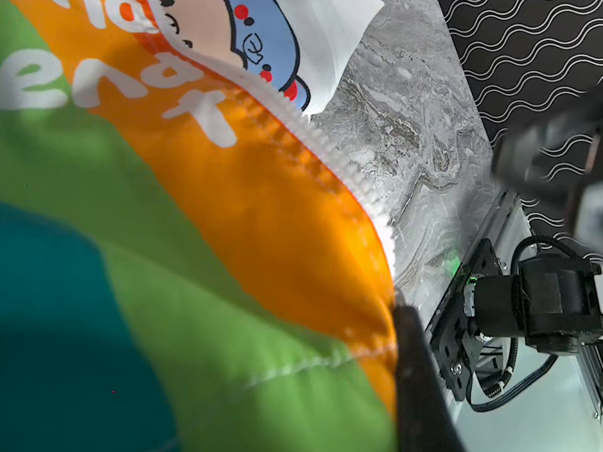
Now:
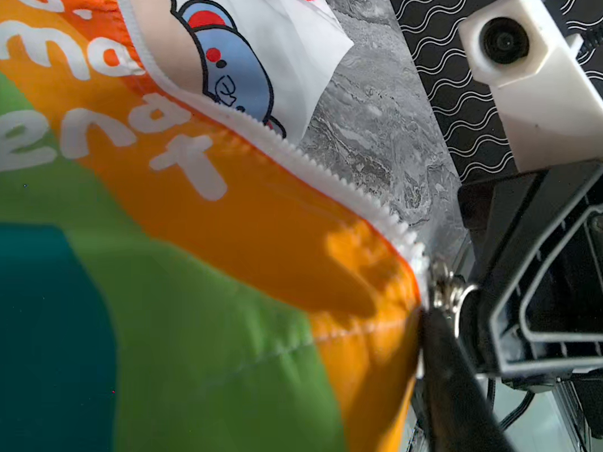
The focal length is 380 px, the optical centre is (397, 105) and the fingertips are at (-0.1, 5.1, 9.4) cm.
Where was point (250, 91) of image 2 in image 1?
[277, 50]
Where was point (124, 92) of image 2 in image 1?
[137, 48]
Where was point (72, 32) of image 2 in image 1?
out of view
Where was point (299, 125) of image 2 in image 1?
[327, 86]
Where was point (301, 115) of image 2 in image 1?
[329, 76]
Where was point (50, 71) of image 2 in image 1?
[68, 13]
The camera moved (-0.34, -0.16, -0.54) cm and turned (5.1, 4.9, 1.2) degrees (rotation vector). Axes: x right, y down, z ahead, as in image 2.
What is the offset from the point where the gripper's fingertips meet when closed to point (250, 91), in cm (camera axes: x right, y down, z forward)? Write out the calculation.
Same point in image 1: (277, 50)
Lens distortion: small
Corrected for the turn = (277, 50) rotated by (-5.1, -4.9, -1.2) degrees = (241, 86)
Parallax in x = 241 - 250 = -9 px, too small to triangulate
Depth by eye: about 27.6 cm
Right of the camera = (x - centre x) * depth / focal length = (250 - 397) * 27.6 / 380 = -10.7 cm
Down from the camera = (y - centre y) * depth / focal length = (91 - 105) * 27.6 / 380 = -1.0 cm
Offset = (right, down, depth) - fingertips = (-10.7, -1.0, 27.6) - (-0.1, 5.1, 9.4) = (-10.6, -6.1, 18.2) cm
Between the fingers? no
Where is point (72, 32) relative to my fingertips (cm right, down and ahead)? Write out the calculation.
Same point in image 1: out of view, so can't triangulate
Depth by eye: about 16.1 cm
Right of the camera: about -13.8 cm
Down from the camera: about -2.9 cm
Offset = (right, down, depth) - fingertips = (-13.8, -2.9, 16.1) - (-0.1, 5.1, 9.4) = (-13.7, -8.0, 6.7) cm
Between the fingers? no
